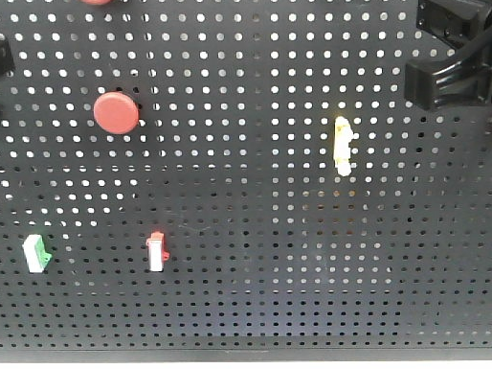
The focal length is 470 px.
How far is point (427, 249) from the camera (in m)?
0.516
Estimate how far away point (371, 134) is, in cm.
45.4
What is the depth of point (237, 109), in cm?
44.4
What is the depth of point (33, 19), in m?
0.406
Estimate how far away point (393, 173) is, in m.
0.474
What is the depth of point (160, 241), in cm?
49.5
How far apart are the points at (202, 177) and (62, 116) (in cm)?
14.3
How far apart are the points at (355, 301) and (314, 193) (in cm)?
14.9
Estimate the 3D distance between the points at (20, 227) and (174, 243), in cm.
16.2
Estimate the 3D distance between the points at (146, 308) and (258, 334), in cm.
13.6
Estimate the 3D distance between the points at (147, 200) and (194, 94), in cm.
12.4
